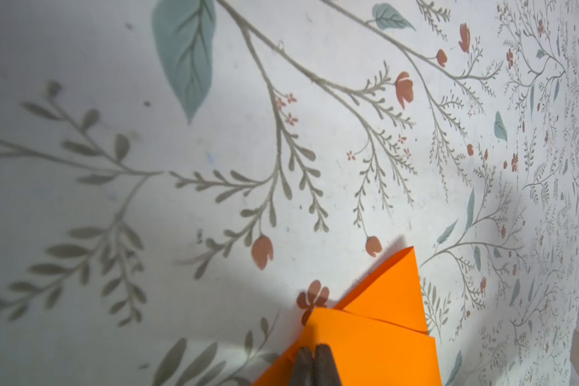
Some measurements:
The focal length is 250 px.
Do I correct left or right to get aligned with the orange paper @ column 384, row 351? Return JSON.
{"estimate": "right"}
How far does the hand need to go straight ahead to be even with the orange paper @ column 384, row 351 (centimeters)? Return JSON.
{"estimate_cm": 2.1}
